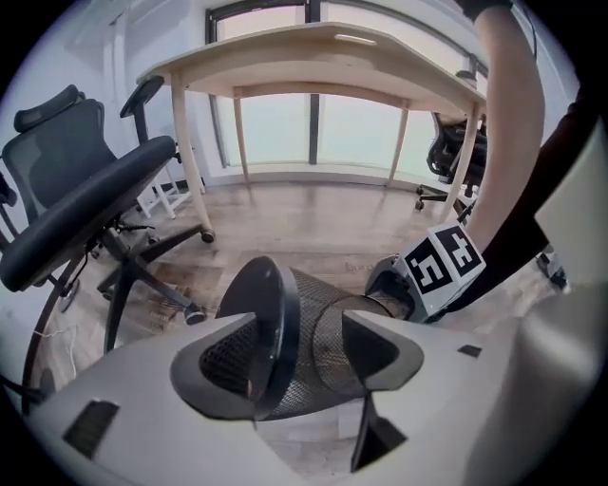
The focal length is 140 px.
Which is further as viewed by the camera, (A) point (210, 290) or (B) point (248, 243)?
(B) point (248, 243)

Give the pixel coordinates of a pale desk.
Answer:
(323, 56)

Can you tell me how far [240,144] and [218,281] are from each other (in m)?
0.991

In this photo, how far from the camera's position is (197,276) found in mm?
495

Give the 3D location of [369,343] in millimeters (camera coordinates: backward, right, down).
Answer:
(-60, 34, 51)

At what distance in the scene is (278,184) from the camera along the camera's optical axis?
112.4cm

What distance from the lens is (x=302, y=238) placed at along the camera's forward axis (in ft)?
2.137

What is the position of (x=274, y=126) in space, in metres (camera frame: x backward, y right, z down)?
(-1.121, -0.256, -1.100)

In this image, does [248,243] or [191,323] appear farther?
[248,243]

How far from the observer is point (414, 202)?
95.7 cm

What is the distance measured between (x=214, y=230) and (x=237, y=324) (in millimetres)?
779

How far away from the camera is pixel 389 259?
0.227 m

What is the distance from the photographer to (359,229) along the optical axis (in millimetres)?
703

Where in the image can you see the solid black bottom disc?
[272, 314]

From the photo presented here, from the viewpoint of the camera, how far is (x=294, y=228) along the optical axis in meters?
0.705

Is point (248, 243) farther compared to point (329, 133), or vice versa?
point (329, 133)

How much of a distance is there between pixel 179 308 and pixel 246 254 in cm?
33.4

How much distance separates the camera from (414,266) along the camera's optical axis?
146 millimetres

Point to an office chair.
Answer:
[85, 210]

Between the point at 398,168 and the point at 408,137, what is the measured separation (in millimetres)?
356
